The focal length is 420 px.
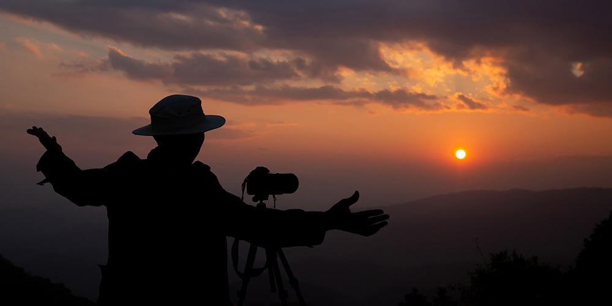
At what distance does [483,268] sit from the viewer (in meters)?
35.8

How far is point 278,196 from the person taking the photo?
155 inches

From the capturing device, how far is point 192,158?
293cm

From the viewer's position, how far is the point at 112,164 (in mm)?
3023

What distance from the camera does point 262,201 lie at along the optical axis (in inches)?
144

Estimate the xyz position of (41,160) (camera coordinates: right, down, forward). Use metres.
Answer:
(-2.00, 0.05, 3.19)

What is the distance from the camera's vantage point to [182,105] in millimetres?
2936

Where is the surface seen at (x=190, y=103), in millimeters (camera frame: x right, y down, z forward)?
(-823, -354, 2984)

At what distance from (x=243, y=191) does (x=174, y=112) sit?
923 mm

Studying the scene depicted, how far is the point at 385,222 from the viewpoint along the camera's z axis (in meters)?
2.64

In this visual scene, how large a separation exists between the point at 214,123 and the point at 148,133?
1.54 feet

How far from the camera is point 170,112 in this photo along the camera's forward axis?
9.46ft

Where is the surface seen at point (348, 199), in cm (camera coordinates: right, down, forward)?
(27, 30, 267)

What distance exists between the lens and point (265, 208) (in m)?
2.79
